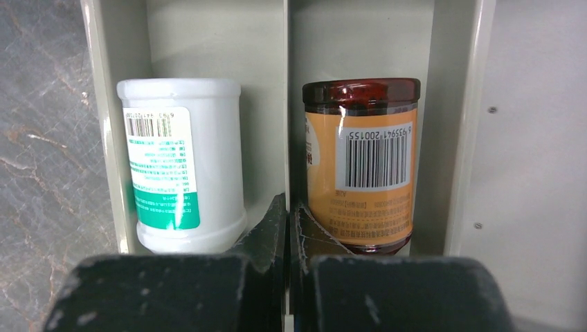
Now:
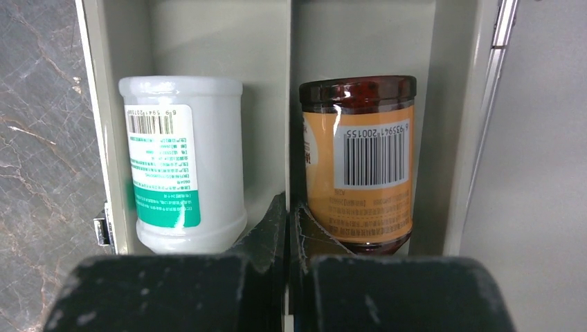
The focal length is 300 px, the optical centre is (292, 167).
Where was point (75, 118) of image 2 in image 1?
[83, 125]
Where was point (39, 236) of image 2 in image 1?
[49, 228]
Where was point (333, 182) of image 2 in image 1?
moved
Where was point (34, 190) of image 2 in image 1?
[47, 187]
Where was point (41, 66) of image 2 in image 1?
[57, 85]
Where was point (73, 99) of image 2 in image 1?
[81, 110]
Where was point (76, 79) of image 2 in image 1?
[84, 93]
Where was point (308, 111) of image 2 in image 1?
moved
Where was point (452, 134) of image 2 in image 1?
moved
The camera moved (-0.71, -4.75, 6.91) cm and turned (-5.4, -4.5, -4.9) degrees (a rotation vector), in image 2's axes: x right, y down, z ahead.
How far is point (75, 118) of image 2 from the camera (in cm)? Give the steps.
Same point in image 1: (83, 125)
Lens distortion: small
Corrected for the turn = (83, 125) rotated by (5.4, 4.5, 4.9) degrees = (118, 82)
Shift in x = 118 - 75 = 43 px
Pixels from centre = 118 - 292 = -174 px
Depth = (focal length * move right - pixels from centre * move ahead) / shift = (300 * (-0.71) - (-174) * 6.91) / 43 = (-213 - (-1202.34)) / 43 = 989.34 / 43 = 23.0 cm
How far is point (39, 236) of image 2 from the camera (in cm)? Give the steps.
Same point in image 1: (49, 228)
Lens distortion: small
Corrected for the turn = (49, 228) rotated by (5.4, 4.5, 4.9) degrees = (85, 178)
Shift in y = 178 - 236 = -58 px
Pixels from centre = 178 - 167 = 11 px
Depth = (focal length * move down - pixels from centre * move ahead) / shift = (300 * (-4.75) - 11 * 6.91) / (-58) = (-1425 - 76.01) / (-58) = -1501.01 / (-58) = 25.9 cm
